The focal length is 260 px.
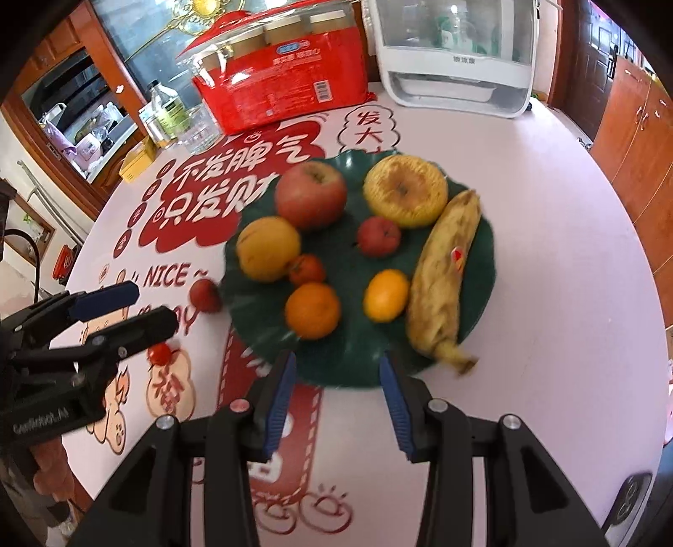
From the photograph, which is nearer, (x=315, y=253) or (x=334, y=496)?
(x=334, y=496)

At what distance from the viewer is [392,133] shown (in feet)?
0.997

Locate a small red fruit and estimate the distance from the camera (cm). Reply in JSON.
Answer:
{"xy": [379, 237], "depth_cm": 18.8}

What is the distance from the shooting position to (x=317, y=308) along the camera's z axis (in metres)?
0.172

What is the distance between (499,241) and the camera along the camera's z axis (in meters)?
0.205

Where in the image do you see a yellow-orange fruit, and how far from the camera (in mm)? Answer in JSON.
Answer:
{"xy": [269, 248], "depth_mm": 190}

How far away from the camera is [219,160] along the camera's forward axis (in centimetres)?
36.9

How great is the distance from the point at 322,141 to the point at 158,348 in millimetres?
334

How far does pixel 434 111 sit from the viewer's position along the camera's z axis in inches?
12.53

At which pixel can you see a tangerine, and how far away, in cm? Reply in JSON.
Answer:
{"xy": [313, 311], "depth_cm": 17.1}

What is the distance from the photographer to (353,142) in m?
0.308

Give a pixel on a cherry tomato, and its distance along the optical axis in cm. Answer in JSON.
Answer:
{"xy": [160, 354], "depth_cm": 20.7}

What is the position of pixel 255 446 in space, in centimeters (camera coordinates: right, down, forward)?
(-2.4, 4.6, 6.2)

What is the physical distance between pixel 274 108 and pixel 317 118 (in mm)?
79

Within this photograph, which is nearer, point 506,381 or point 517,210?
point 506,381

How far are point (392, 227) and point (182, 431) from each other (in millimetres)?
184

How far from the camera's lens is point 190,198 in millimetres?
337

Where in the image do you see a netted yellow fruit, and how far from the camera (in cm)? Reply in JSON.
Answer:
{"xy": [406, 196], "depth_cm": 18.4}

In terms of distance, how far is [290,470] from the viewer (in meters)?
0.159

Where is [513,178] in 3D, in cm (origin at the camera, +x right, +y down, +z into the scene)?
(21.1, -13.3, 23.4)

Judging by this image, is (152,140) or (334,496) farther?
(152,140)

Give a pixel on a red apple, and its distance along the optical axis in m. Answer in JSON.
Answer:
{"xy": [311, 196], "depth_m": 0.198}

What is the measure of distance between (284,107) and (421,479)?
517 millimetres
